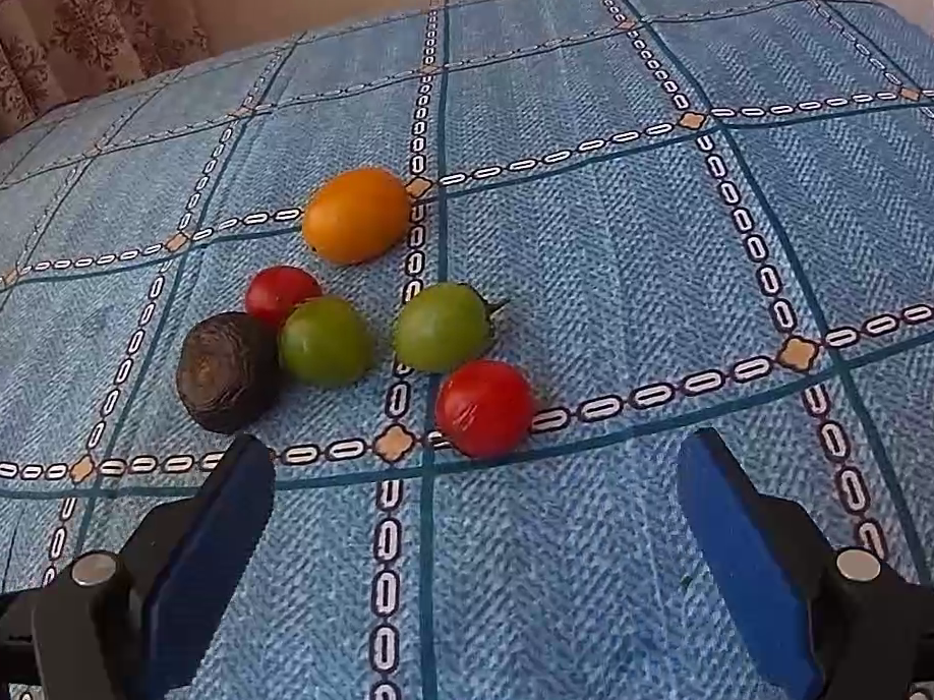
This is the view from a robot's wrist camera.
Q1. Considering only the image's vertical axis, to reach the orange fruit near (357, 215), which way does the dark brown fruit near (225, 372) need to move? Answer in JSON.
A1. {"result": "up"}

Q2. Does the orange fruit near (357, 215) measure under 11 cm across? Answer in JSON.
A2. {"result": true}

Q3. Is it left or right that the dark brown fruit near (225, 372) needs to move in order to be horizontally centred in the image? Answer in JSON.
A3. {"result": "right"}

